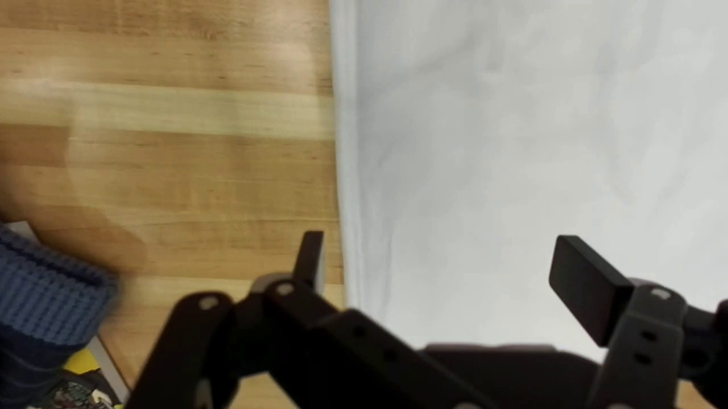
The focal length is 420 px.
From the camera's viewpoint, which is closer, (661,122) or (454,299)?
(661,122)

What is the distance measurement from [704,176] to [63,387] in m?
0.477

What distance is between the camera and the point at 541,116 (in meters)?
0.239

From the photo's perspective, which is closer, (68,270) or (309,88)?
(309,88)

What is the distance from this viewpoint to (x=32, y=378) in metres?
0.296

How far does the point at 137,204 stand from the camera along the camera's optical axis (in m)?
0.268

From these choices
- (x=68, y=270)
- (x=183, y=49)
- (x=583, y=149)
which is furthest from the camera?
(x=68, y=270)

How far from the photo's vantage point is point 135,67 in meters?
0.230

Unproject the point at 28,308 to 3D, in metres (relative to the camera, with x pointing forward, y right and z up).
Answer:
(0.261, -0.210, -0.065)

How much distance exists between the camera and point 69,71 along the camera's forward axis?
23.2 cm

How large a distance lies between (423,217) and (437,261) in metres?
0.036

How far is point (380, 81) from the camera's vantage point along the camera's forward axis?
0.231 meters

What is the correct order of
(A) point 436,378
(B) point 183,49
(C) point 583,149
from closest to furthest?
(A) point 436,378
(B) point 183,49
(C) point 583,149

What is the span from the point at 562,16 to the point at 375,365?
21.3cm

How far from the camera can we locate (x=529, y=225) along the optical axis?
27.3 centimetres

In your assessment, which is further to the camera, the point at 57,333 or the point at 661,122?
the point at 57,333

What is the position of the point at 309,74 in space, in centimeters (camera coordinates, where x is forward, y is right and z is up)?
(23.1, -3.0, 7.3)

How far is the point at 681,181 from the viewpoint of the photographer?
0.841 ft

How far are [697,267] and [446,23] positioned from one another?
23.9cm

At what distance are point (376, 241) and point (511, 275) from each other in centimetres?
9.8

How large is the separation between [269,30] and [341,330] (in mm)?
184

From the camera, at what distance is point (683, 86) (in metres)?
0.231

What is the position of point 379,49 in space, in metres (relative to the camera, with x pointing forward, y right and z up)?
(0.224, 0.008, 0.083)
